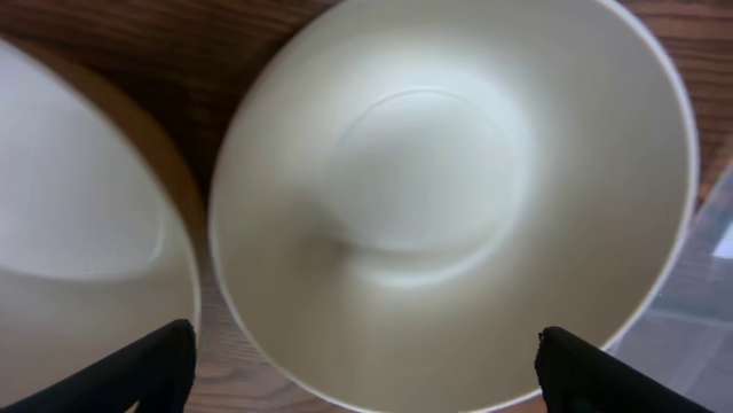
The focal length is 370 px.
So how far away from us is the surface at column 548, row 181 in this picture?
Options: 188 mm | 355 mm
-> 188 mm
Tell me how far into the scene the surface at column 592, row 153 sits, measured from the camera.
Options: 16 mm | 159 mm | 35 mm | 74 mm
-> 159 mm
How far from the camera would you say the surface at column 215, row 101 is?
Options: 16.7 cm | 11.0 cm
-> 16.7 cm
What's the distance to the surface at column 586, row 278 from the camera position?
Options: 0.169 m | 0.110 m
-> 0.169 m
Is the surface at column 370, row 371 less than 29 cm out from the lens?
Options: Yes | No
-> Yes
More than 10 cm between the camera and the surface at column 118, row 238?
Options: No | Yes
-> Yes
